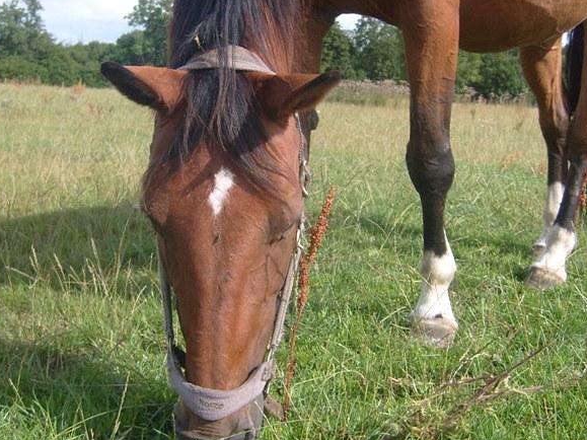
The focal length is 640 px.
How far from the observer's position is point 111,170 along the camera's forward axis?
6531mm

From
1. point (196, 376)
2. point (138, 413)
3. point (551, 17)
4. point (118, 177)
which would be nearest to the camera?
point (196, 376)

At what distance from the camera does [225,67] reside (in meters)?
1.83

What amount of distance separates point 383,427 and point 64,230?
3.07m

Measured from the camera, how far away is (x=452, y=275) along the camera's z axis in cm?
316

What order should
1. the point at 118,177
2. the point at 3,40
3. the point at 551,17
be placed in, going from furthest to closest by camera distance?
the point at 3,40 > the point at 118,177 > the point at 551,17

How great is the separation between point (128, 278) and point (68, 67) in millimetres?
43578

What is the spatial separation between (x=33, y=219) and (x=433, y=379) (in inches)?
128

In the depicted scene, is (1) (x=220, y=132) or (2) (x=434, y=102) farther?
(2) (x=434, y=102)

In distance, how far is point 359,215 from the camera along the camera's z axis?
16.5ft

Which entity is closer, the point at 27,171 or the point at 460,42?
the point at 460,42

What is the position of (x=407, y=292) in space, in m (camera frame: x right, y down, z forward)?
(0.60, 0.39, 3.39)

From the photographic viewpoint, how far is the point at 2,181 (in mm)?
5699

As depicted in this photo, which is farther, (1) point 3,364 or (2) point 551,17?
(2) point 551,17

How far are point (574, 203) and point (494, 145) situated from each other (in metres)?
5.64

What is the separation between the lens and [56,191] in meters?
5.43

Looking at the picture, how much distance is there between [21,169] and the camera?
634cm

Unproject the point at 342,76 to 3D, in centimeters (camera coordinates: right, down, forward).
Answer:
(13, -39, 176)

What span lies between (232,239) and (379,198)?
4.04m

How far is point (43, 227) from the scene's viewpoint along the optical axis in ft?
14.6

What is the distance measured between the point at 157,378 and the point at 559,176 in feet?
12.0

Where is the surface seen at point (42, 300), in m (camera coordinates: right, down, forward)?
(-1.26, 0.40, 3.20)

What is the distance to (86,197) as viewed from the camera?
535cm
